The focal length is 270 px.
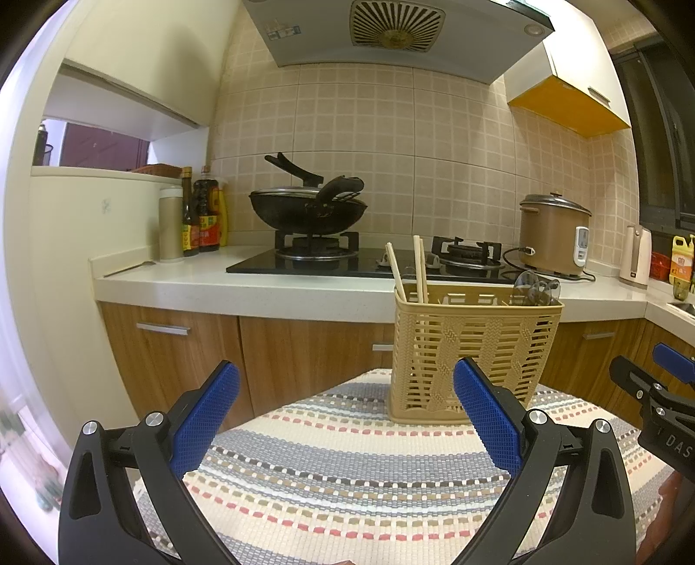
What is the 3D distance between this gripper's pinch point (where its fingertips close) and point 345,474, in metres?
0.158

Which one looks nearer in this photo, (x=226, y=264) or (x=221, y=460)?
(x=221, y=460)

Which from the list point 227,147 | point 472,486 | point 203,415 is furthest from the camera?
point 227,147

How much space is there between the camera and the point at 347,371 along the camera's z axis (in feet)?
1.464

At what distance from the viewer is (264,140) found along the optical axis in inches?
34.49

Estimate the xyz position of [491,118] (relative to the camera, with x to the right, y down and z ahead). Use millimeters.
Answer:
(594, -698, 823)

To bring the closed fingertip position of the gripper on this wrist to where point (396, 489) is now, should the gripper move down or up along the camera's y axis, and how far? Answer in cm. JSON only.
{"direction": "down", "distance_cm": 14.5}

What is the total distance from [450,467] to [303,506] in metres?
0.142

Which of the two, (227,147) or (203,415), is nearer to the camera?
(203,415)

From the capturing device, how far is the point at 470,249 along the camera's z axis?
25.95 inches

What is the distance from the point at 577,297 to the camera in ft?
1.322

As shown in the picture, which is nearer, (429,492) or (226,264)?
(429,492)

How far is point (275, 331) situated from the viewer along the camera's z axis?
0.434 metres

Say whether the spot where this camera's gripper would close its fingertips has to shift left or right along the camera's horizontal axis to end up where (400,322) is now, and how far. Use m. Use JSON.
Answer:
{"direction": "right", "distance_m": 0.050}

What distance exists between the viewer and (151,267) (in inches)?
20.57

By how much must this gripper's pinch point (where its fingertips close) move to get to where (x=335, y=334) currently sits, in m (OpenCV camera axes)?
(-0.019, 0.040, 0.297)

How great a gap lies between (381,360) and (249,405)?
285 mm

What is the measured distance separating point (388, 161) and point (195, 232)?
0.700 meters

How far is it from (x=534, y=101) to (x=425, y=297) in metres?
1.117

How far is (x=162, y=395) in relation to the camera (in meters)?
0.485

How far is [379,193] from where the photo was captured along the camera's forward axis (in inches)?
36.33

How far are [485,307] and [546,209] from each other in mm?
685

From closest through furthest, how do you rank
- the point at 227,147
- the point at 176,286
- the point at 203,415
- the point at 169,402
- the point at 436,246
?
1. the point at 203,415
2. the point at 176,286
3. the point at 169,402
4. the point at 436,246
5. the point at 227,147

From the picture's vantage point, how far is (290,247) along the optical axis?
0.706 m

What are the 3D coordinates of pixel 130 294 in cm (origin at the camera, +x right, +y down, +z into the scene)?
(-43.8, 1.2, 40.8)

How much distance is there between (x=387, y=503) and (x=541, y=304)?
25.2 cm

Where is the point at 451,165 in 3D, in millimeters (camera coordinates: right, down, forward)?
(396, -464, 886)
